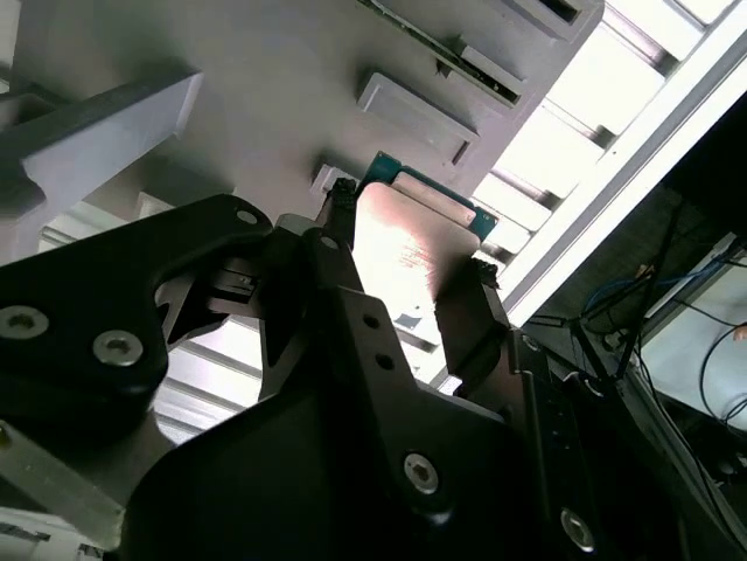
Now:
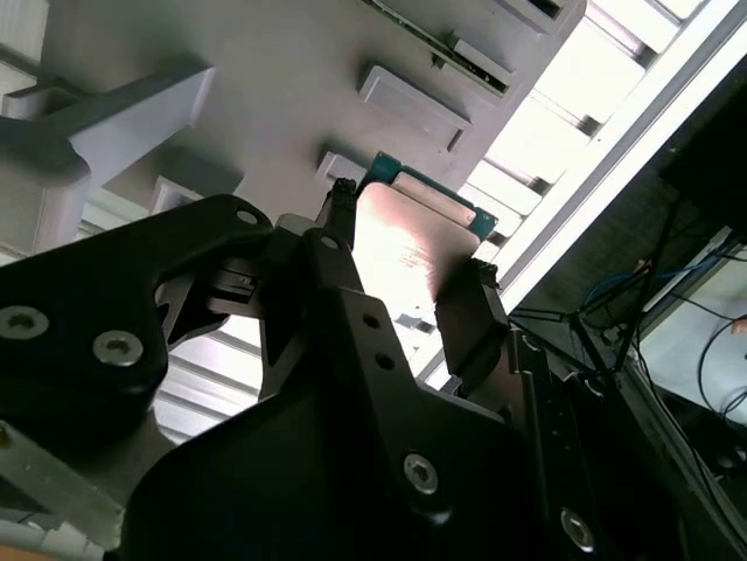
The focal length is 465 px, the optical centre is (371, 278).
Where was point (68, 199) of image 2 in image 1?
[18, 231]
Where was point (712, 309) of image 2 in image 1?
[715, 315]
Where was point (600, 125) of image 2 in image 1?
[615, 137]
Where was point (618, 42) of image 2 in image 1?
[636, 49]
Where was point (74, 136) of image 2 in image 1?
[29, 157]
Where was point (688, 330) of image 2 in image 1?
[690, 336]
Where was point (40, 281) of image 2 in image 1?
on the gripper
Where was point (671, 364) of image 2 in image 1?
[673, 370]
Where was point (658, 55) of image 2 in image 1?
[680, 63]
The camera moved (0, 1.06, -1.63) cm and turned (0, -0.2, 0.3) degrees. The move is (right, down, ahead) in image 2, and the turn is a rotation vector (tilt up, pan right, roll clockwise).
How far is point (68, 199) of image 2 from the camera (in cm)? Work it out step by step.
Match in image 1: (18, 231)
Lens distortion: small
Corrected for the turn = (18, 231) rotated by (0, 0.2, -0.3) degrees = (20, 233)
Parallax in x = 20 - 68 = -48 px
Pixels from centre = 20 - 371 = -351 px
Depth = (focal length * move right - pixels from centre * move ahead) / parallax = (465 * 0 - (-351) * (-1.63)) / (-48) = (0 - 572.13) / (-48) = -572.13 / (-48) = 11.9 cm
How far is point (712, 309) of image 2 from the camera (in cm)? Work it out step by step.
Match in image 1: (715, 315)
Lens distortion: small
Corrected for the turn = (715, 315) rotated by (0, 0.2, -0.3) degrees = (718, 313)
Parallax in x = 718 - 712 = 6 px, too small to triangulate
Estimated depth: about 117.6 cm
